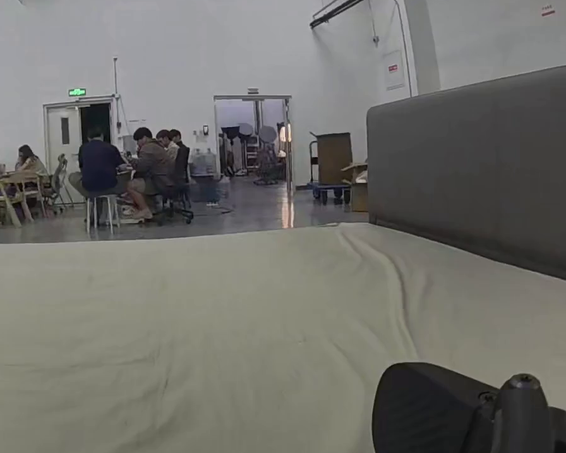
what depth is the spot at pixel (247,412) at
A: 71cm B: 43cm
B: 43cm
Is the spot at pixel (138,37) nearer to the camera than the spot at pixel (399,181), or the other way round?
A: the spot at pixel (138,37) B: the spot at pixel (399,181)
B: the spot at pixel (399,181)
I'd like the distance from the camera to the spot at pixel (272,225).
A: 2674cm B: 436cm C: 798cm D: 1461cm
B: 436cm
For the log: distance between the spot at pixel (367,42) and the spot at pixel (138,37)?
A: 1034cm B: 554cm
B: 554cm
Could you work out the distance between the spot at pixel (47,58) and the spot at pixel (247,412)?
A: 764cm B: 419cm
A: 764cm
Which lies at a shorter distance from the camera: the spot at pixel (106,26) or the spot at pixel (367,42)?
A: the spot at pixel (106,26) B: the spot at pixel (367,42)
A: the spot at pixel (106,26)
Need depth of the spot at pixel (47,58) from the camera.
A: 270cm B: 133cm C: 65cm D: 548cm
D: 548cm
